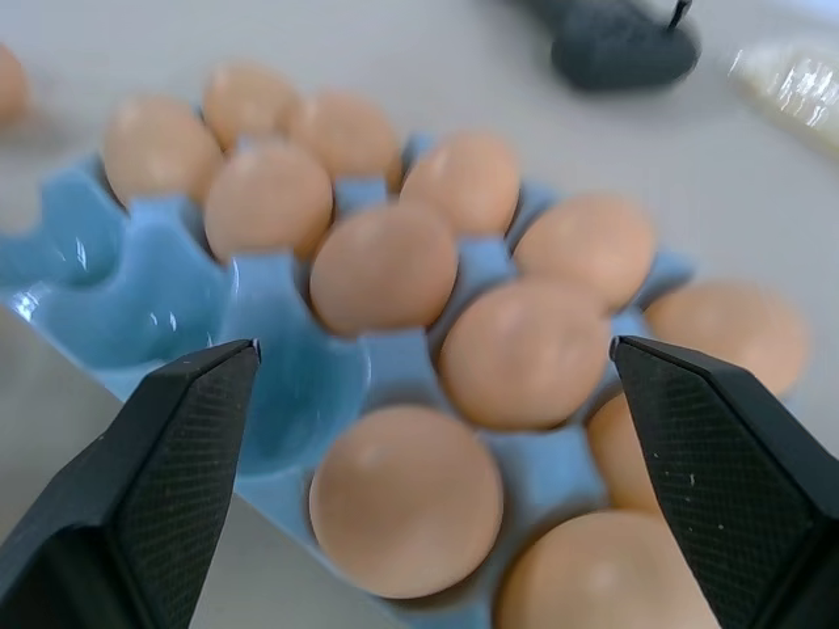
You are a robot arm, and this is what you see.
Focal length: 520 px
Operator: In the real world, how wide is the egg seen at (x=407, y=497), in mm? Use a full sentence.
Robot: From the image, the width of the egg seen at (x=407, y=497) is estimated at 40 mm.
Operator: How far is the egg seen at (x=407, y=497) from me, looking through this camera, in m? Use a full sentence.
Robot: The distance from the camera to the egg seen at (x=407, y=497) is 0.103 m.
